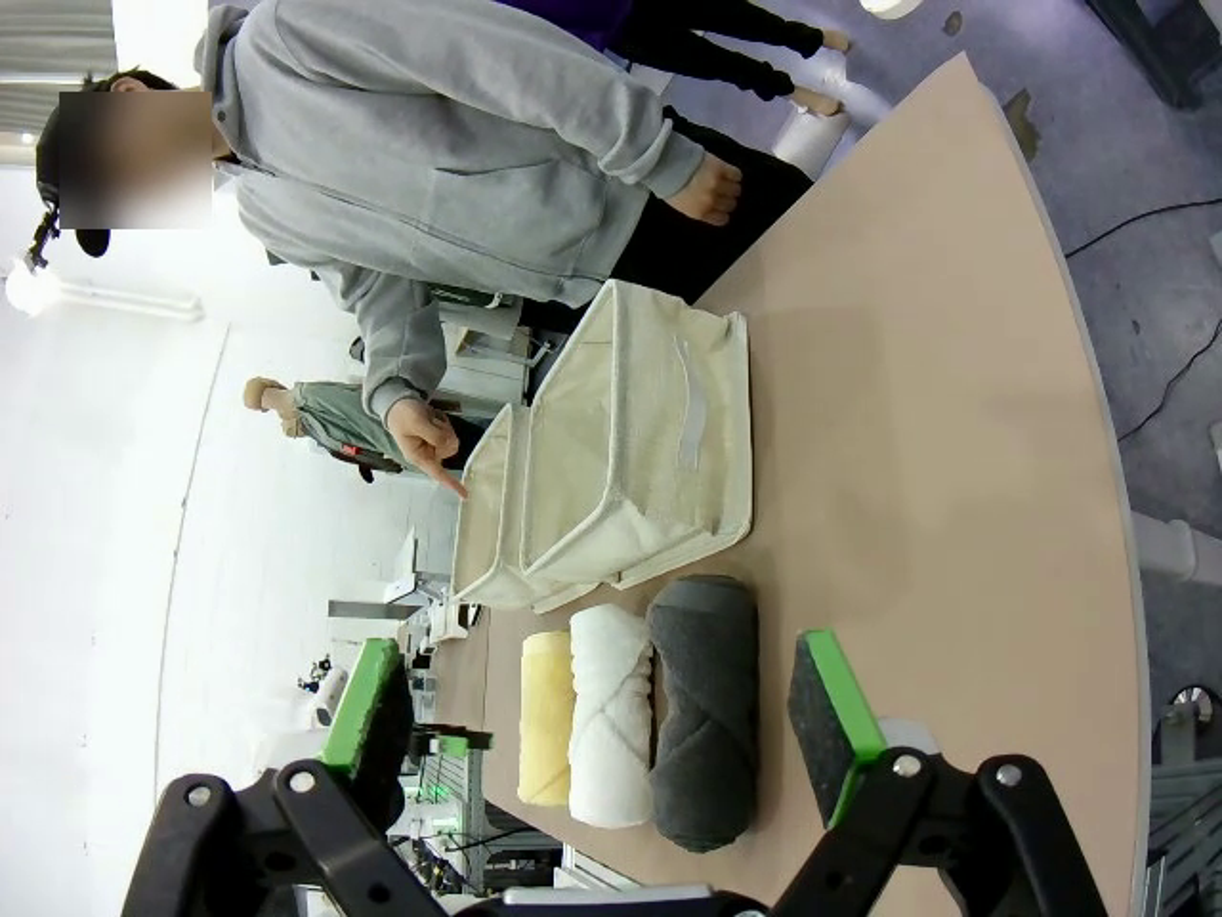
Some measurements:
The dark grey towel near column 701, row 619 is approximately 6.8 centimeters in width.
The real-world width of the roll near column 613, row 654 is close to 7.4 centimeters.
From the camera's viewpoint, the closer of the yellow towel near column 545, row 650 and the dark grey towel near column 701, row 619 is the dark grey towel.
